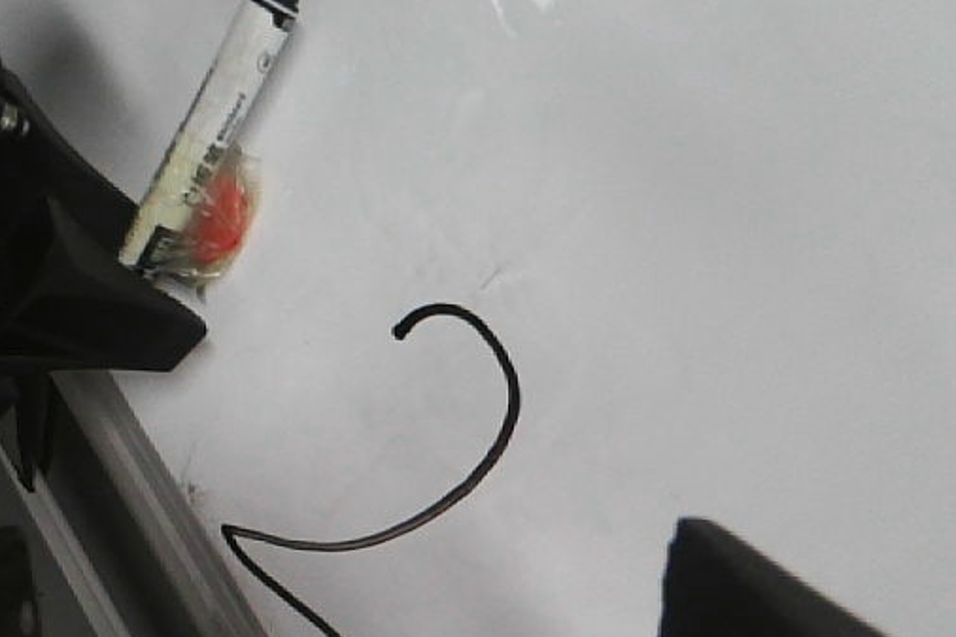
**How far do the arm's fingertips sit from the marker at (256, 36)? Reply in plain English.**
Looks like 19.9cm.

